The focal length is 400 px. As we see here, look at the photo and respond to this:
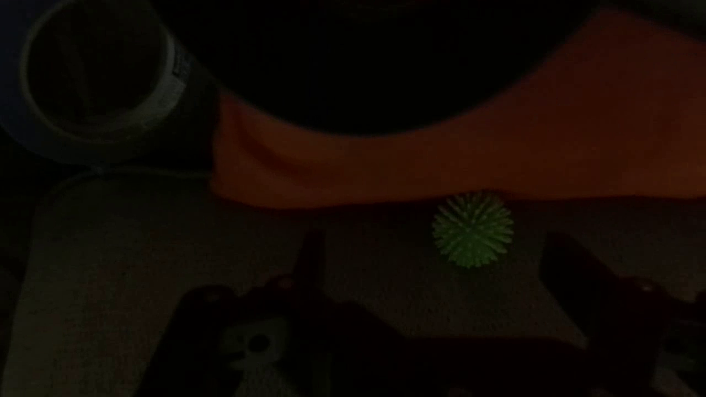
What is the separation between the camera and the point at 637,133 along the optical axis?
0.484ft

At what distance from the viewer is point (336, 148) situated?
0.161 meters

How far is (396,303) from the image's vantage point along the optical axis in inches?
7.52

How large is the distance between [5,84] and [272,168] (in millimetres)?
110

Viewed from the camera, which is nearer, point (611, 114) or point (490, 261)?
point (611, 114)

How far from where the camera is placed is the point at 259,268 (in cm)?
20.3

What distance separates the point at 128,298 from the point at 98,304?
1.6 centimetres

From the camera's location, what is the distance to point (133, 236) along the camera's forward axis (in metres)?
0.222

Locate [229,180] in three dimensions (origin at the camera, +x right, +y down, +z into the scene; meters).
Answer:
(-0.066, -0.011, 0.211)

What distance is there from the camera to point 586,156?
15.9 centimetres

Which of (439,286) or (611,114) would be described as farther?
(439,286)

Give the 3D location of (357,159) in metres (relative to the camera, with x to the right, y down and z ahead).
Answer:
(0.000, -0.017, 0.165)

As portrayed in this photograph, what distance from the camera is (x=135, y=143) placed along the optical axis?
0.749ft

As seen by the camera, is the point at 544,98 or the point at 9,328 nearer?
the point at 544,98

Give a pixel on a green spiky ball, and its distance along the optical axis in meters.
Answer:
(472, 229), 0.191 meters

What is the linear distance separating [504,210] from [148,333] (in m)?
0.178

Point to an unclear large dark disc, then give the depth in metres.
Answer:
(364,66), 0.086 metres

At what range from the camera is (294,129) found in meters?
0.159

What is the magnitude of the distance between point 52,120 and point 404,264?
7.02 inches
